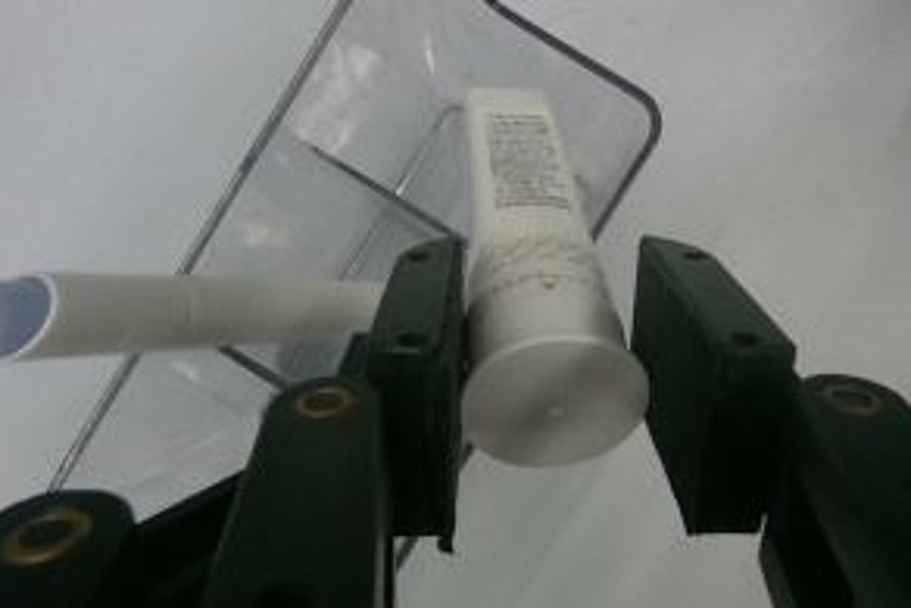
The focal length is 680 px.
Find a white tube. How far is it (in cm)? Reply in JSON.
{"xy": [51, 316], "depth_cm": 9.2}
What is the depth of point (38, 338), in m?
0.092
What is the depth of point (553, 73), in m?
0.219
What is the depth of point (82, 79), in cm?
22.1
